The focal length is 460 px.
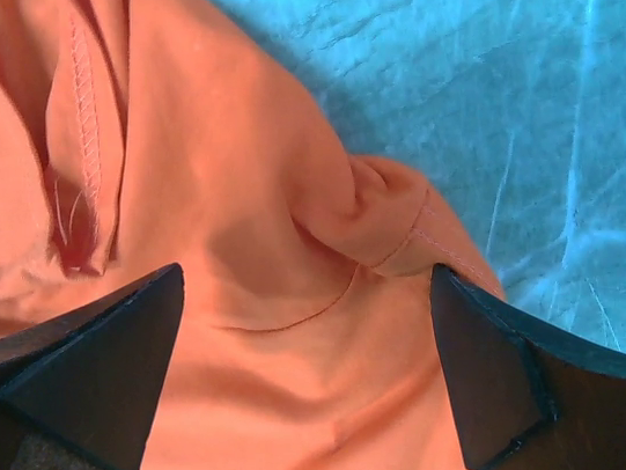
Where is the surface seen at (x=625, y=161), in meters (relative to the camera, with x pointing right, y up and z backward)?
(0.094, 0.022, -0.134)

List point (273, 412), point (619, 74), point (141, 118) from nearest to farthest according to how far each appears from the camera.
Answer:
point (619, 74), point (141, 118), point (273, 412)

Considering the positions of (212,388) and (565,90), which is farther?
(212,388)

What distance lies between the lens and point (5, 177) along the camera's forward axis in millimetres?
164

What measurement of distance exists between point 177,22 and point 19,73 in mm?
60

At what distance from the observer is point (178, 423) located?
193 millimetres

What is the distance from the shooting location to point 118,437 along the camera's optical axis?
10.5cm

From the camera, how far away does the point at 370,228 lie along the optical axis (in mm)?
141

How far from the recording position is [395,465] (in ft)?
0.609

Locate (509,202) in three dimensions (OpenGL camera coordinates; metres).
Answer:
(0.063, 0.011, -0.145)

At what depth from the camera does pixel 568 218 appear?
143mm

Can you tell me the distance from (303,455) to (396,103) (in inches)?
5.61

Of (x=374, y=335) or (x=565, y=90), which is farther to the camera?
(x=374, y=335)

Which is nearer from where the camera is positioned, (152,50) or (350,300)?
(152,50)

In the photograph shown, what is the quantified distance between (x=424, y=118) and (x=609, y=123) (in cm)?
5.4

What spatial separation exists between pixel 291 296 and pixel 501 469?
0.089 meters

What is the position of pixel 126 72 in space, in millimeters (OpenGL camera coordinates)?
(-60, 53, -145)

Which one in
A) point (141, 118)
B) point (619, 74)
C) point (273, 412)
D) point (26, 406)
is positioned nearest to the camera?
point (26, 406)

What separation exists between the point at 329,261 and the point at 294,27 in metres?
0.076

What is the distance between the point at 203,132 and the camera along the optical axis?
0.146m

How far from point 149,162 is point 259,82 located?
4.8 cm

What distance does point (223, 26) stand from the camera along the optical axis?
0.132 meters

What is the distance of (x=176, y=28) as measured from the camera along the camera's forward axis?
133 mm
